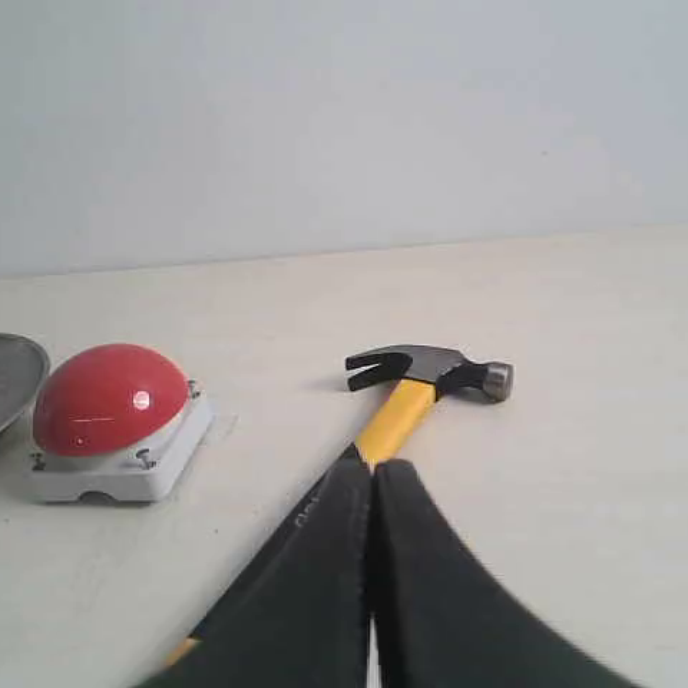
The hammer seen at x=406, y=407 lies ahead of the gripper tips, along the gripper axis, by 28.7 cm.
Only counting the approach direction, the red button seen at x=109, y=399 is forward of the fingertip plane by 27.0 cm.
To bring the tool in line with the red button seen at x=109, y=399, nudge it left.
